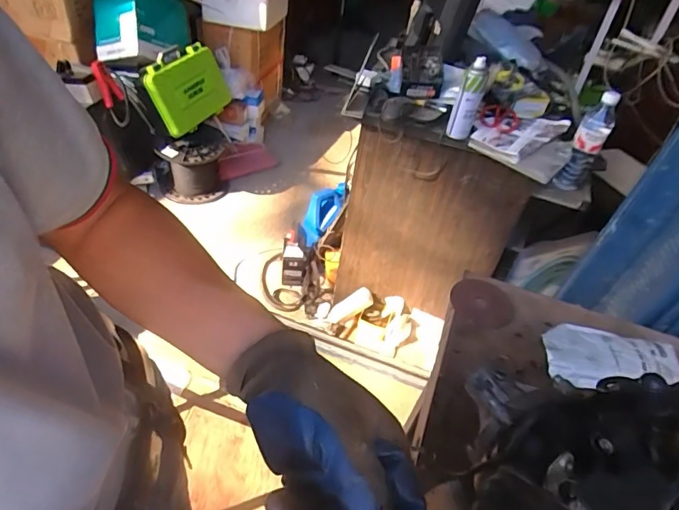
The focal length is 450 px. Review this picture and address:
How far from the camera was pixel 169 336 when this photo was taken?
13.17 inches

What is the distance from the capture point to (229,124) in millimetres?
2036

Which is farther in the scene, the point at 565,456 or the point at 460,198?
the point at 460,198

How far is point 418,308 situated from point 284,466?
3.785 ft

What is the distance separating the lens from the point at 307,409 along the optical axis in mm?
254

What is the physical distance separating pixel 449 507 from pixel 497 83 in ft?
3.427

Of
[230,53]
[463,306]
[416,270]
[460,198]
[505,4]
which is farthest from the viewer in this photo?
[230,53]

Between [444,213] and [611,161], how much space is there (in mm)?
865

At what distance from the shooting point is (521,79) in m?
1.120

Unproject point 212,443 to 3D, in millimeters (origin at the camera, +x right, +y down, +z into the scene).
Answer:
(-363, 535, 1266)

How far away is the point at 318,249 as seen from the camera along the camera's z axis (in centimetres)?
154.3

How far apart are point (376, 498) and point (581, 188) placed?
1.035 meters

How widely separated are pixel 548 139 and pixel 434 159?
24.4 cm

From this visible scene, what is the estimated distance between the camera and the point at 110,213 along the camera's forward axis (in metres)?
0.344

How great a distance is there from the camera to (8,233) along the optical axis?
0.246 metres

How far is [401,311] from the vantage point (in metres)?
1.436

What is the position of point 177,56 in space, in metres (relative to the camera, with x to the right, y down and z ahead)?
(-0.667, -0.819, 1.828)

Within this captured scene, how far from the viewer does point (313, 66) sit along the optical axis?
275.8 centimetres

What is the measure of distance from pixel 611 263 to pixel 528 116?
395 millimetres

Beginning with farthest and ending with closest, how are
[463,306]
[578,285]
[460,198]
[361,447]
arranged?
[460,198] > [578,285] > [463,306] > [361,447]

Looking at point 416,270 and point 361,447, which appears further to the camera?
point 416,270

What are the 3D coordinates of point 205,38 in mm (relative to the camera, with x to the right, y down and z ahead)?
(-629, -1007, 2077)

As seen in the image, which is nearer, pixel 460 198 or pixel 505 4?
pixel 460 198
